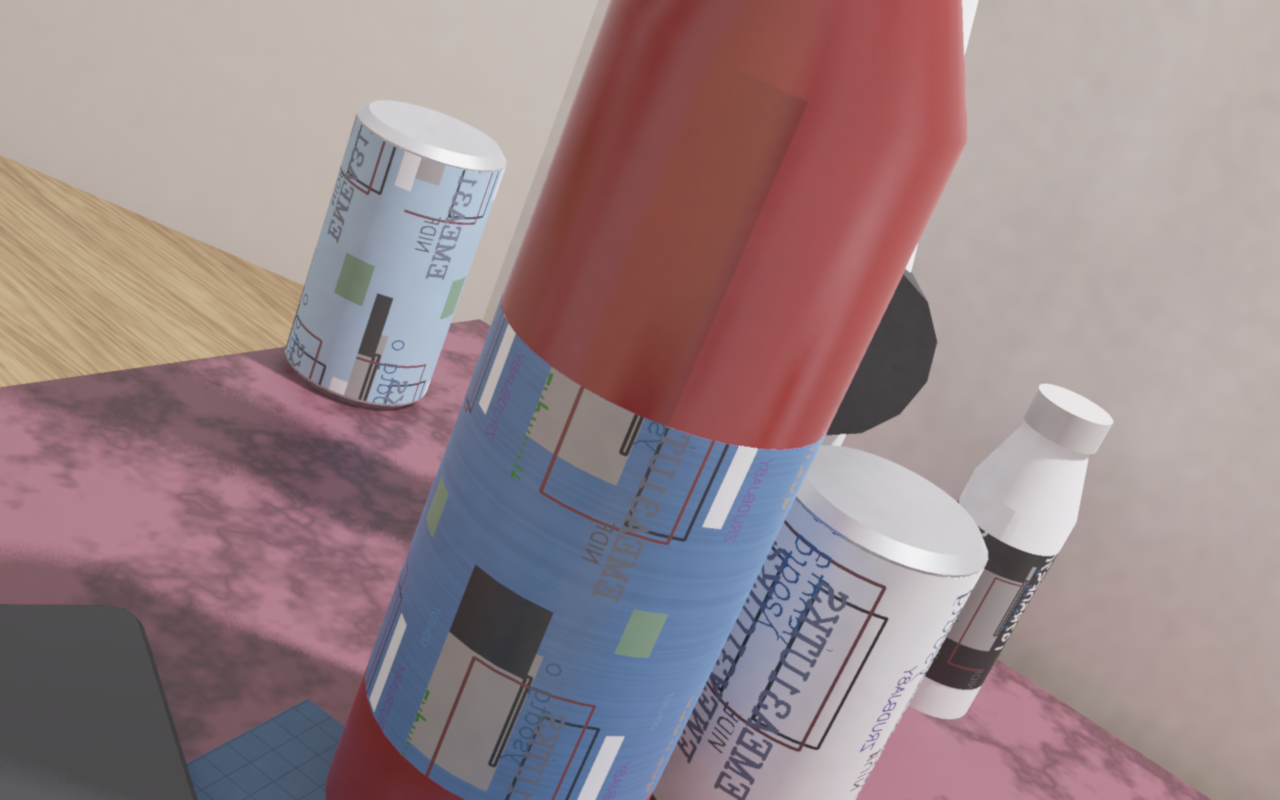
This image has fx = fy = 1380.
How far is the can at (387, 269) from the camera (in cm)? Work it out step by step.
Real span ≈ 13.2 cm
Endpoints: (343, 401), (440, 113)
Span in the image = √((440 − 343)² + (401 − 113)²) = 304 px
Distance = focal length × real span / span in the image = 1380 × 13.2 / 304 = 59.9 cm
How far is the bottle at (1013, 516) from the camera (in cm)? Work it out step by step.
Real span ≈ 14.0 cm
Endpoints: (910, 705), (1079, 396)
Span in the image = √((1079 − 910)² + (705 − 396)²) = 352 px
Distance = focal length × real span / span in the image = 1380 × 14.0 / 352 = 54.9 cm
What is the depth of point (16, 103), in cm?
299.4
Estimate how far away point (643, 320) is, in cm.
29.9
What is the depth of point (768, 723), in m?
0.406
